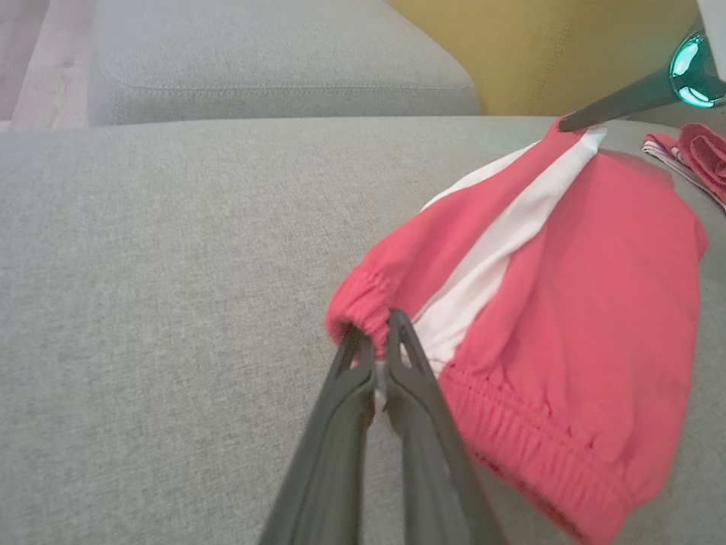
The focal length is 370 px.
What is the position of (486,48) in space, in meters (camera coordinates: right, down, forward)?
(0.214, -0.389, 0.640)

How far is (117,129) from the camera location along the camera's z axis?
294 mm

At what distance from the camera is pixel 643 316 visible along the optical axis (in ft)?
0.57

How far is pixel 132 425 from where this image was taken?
0.470 feet

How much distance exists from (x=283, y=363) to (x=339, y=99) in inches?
17.10

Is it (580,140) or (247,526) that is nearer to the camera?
(247,526)

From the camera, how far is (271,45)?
0.49 m

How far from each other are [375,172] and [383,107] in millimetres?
295

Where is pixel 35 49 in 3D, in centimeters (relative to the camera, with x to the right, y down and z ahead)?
(-102.9, -70.0, 116.4)

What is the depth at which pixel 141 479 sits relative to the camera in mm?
132

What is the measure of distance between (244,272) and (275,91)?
0.35 meters

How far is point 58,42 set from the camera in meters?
1.22

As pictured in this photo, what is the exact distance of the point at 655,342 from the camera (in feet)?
0.53

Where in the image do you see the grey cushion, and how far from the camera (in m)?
[272, 69], 0.476 m

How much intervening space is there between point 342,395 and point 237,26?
0.58m

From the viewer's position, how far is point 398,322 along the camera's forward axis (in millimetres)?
98

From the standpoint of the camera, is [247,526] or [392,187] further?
[392,187]
